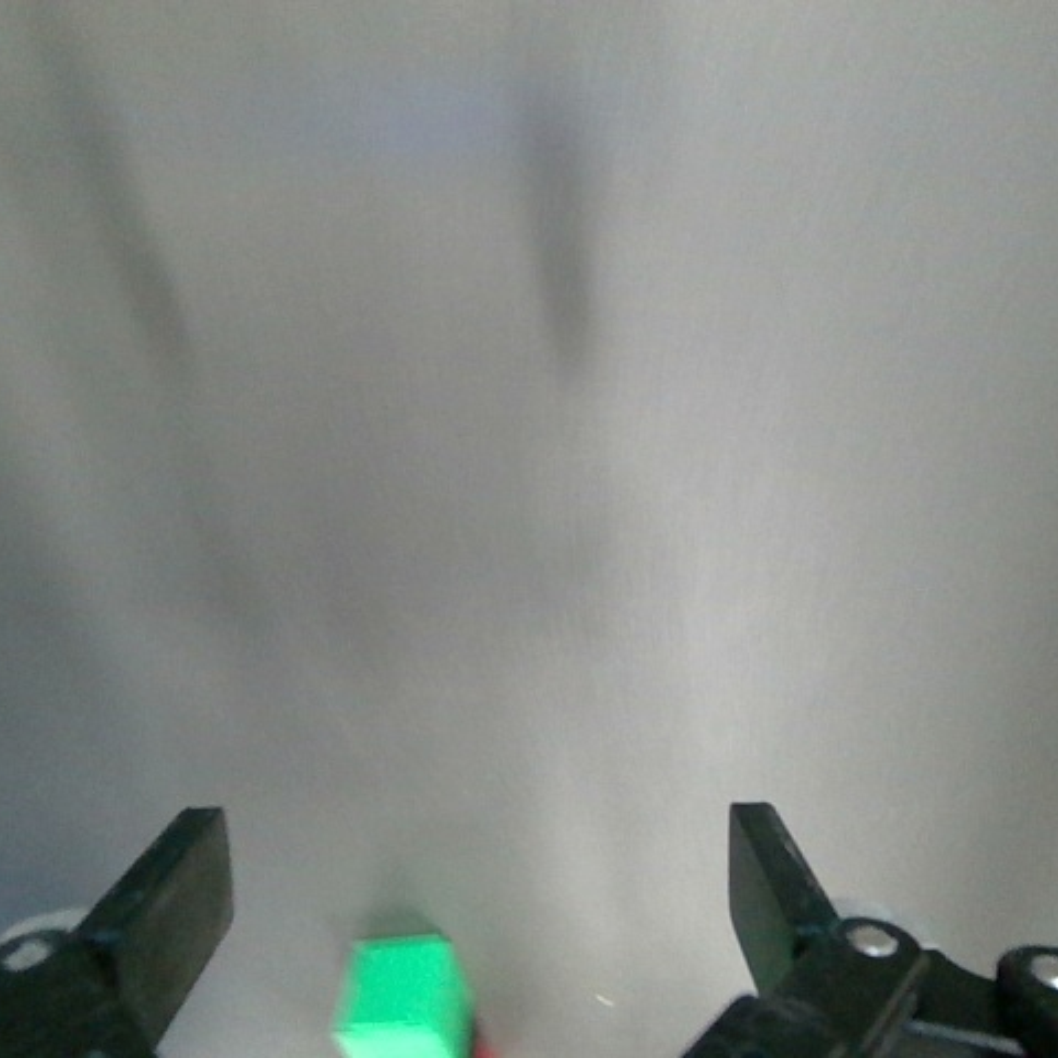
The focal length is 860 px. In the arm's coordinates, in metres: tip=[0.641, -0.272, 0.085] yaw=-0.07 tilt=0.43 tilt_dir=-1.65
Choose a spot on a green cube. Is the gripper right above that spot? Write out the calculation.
Green cube: pixel (404, 1008)
Going straight down, the gripper lands at: (499, 598)
Gap right in the picture ≈ -0.038 m
Gap up in the picture ≈ -0.158 m
Picture right, in the arm's axes = (cos(yaw), sin(yaw)) = (cos(-0.07), sin(-0.07)) = (0.998, -0.070)
Picture up, in the arm's axes = (-sin(yaw), cos(yaw)) = (0.070, 0.998)
Move = gap right × picture right + gap up × picture up = -0.038 × (0.998, -0.070) + (-0.158) × (0.070, 0.998) = (-0.049, -0.155) m
Goal = tip + move = (0.641, -0.272) + (-0.049, -0.155) = (0.592, -0.427) m
Distance to move = √((-0.049)² + (-0.155)²) = 0.163 m
Lined up (within 0.02 m)? 0.163 ≥ 0.02, so no
